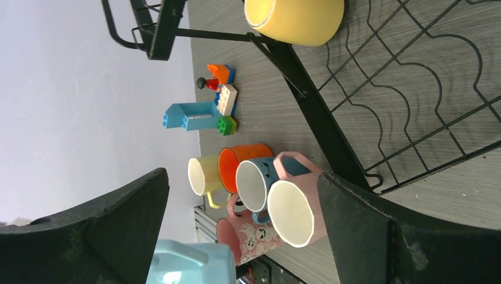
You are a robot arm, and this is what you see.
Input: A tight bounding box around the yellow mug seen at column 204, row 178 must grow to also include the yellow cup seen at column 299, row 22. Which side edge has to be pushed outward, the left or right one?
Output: Right.
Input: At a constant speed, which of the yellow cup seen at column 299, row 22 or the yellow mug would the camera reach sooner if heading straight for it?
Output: The yellow cup.
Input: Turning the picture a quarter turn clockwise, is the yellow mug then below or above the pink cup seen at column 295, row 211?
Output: Above.
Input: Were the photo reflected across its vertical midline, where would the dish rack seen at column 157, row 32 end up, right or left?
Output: Right.
